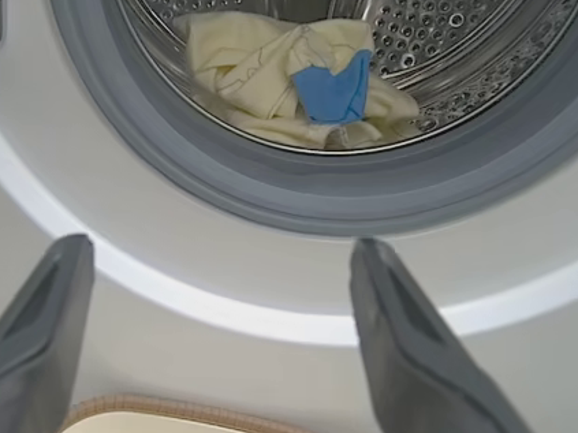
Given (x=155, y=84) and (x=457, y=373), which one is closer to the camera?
(x=457, y=373)

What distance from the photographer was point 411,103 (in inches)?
21.18

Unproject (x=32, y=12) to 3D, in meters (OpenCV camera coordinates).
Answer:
(-0.139, -0.110, 0.344)

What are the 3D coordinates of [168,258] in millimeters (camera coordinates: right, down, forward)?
(-80, 28, 444)

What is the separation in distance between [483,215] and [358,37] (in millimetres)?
172

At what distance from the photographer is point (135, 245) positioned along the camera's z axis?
438 mm

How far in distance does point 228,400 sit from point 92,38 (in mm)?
278

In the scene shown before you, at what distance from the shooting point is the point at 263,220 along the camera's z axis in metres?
0.425

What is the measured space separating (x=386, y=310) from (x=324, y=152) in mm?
383

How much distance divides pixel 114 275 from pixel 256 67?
0.617 ft

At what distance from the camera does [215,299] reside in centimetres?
45.7

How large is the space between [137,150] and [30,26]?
0.307 feet

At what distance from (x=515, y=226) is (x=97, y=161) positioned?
0.839ft

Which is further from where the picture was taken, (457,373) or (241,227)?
(241,227)

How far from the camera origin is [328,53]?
501 mm

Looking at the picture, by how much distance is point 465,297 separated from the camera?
450mm

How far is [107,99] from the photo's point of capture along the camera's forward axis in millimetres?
372

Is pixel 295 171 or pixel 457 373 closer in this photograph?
pixel 457 373

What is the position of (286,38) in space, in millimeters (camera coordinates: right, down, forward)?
(-2, -135, 505)

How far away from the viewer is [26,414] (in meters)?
0.077

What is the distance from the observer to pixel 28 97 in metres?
0.375
